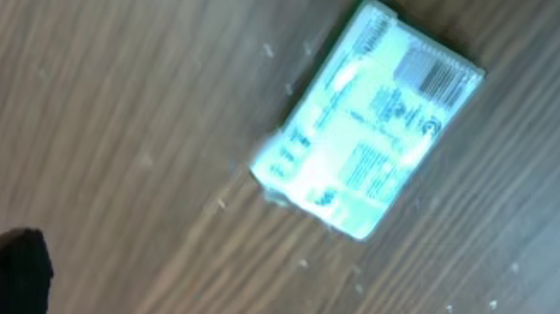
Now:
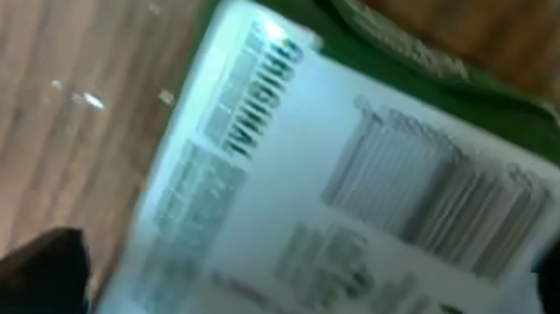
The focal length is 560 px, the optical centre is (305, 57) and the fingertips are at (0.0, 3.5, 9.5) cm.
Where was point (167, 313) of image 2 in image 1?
[320, 126]
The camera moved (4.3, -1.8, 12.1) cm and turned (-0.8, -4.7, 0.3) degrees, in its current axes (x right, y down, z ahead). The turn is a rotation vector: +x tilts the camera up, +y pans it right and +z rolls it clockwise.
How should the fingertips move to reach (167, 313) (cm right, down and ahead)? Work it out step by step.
Match in image 1: (320, 126)
Lens distortion: small
Corrected for the turn = (320, 126) rotated by (0.8, 4.7, -0.3) degrees = (366, 118)
Parallax in x = 366 - 167 = 199 px
Pixels from centre = 366 - 305 = 61 px
Depth = (focal length · move right - pixels from centre · move ahead) / parallax = (560 · 4.3 - 61 · 12.1) / 199 = (2408 - 738.1) / 199 = 1669.9 / 199 = 8.4 cm
Right of the camera = (x - centre x) · depth / focal length = (167 - 305) · 8.4 / 560 = -2.1 cm
Down from the camera = (y - centre y) · depth / focal length = (313 - 57) · 8.4 / 560 = 3.8 cm
Offset = (right, down, depth) - fingertips = (-2.1, 3.8, 8.4) - (0.0, 3.5, 9.5) = (-2.1, 0.3, -1.1) cm
Between the fingers? maybe
